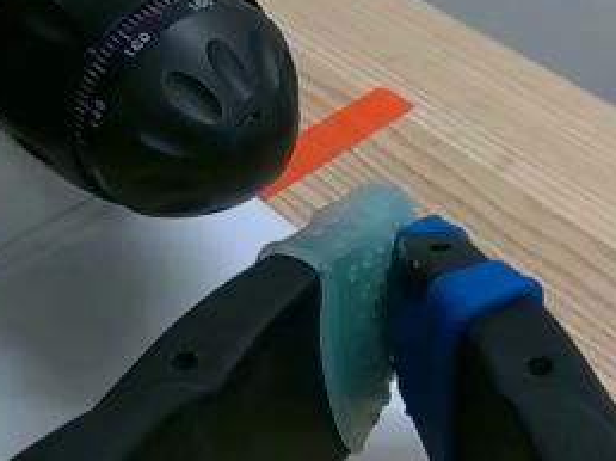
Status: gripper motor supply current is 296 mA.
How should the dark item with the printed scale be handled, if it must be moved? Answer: Grip it gently but securely around its body, and avoid scraping the printed markings.
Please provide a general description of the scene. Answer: Two dark gripper fingers, one with a translucent teal covering and the other with blue material, meet near the centre of the view. A black, rounded, dial-like object with a numbered scale appears at the upper left. Behind them are a light wood-grain surface, a strip of orange-red material and a white area.
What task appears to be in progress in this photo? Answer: Possibly closing the gripper's fingers
Which one's nearer, the surface at (383, 199) or the surface at (493, 120)? Answer: The surface at (383, 199), by the look of it.
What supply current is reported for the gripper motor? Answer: 296 mA
depth check: the surface at (99, 118) vs the surface at (58, 271), which is farther Answer: Probably the surface at (58, 271).
Who's closer to the camera, the surface at (46, 314) or the wider black knob seen at (63, 29)? Answer: Closer: the wider black knob seen at (63, 29)
What's the range from the camera to the surface at (497, 369)? Answer: It's about 89 millimetres away.
